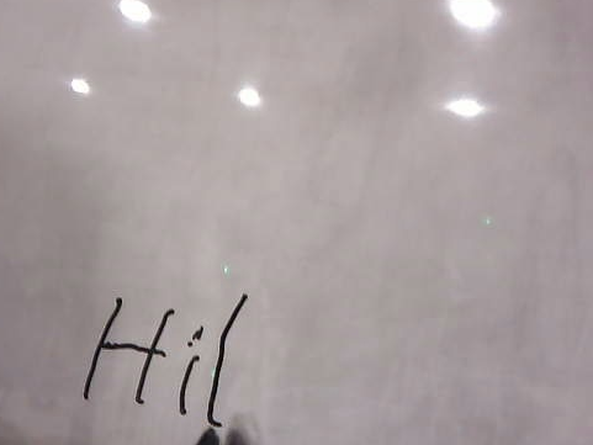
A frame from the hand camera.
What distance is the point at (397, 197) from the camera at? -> 28.6 cm.
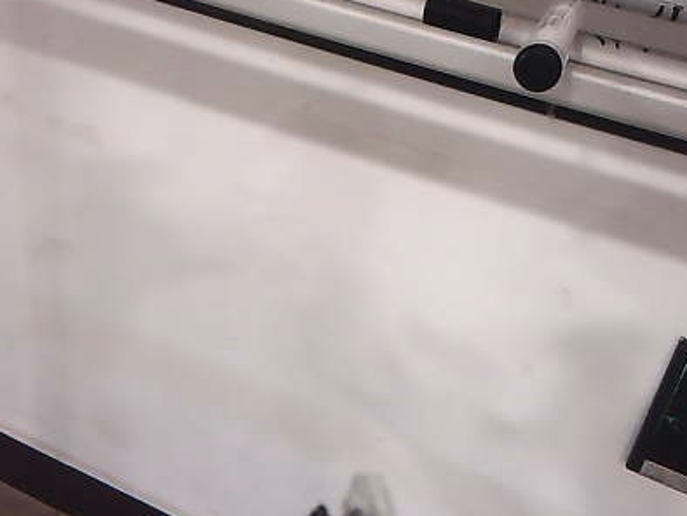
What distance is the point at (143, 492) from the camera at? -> 127.0 cm.
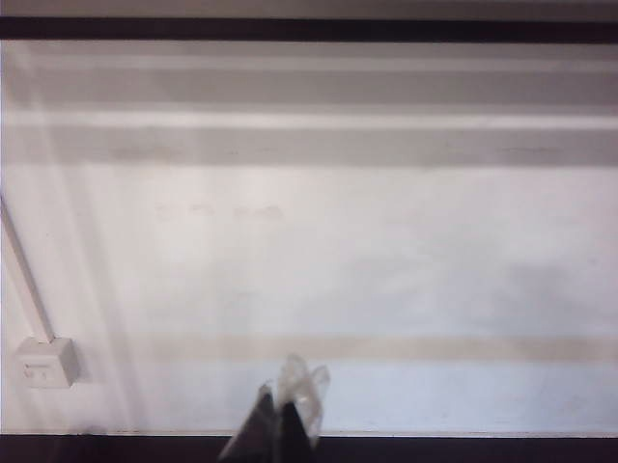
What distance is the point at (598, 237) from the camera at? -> 49.3 cm.
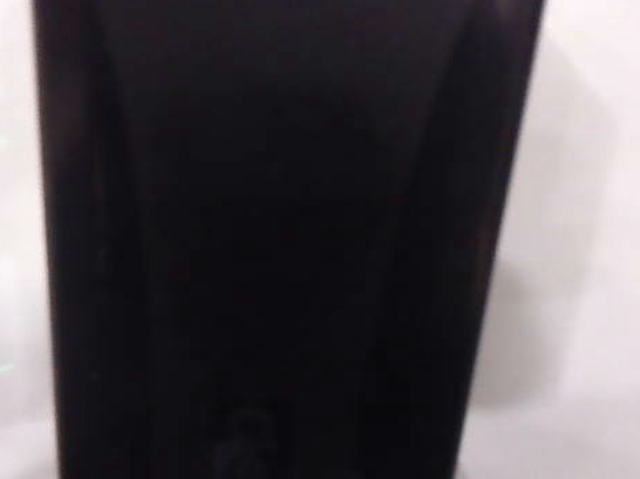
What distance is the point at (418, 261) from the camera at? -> 7.8 cm.
